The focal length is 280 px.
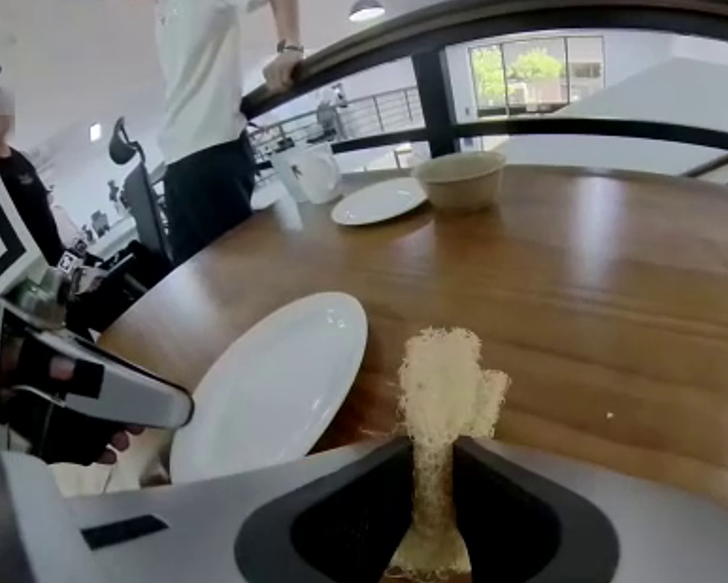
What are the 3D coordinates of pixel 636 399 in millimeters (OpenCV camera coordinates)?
(136, 57, 98)

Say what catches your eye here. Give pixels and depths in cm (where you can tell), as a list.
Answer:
- railing [632, 0]
- person [204, 38]
- sponge [440, 380]: 10.6 cm

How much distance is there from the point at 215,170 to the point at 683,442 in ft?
3.364

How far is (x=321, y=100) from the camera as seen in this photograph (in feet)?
12.323

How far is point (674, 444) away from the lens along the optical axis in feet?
0.240

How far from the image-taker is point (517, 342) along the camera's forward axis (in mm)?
157

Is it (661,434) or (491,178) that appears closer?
(661,434)

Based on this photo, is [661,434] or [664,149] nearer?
[661,434]

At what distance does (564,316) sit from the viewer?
0.156m

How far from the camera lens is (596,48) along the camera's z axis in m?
2.159

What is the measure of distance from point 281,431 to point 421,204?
30.6 centimetres

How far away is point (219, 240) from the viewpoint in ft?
1.871

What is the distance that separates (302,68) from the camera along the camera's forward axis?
0.594 meters

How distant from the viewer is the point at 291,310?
0.247 meters

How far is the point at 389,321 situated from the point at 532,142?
1483 millimetres

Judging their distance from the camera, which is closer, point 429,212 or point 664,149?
point 429,212

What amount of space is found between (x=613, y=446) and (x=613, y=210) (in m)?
0.252

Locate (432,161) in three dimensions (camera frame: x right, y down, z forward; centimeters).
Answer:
(8.4, -17.3, 35.0)
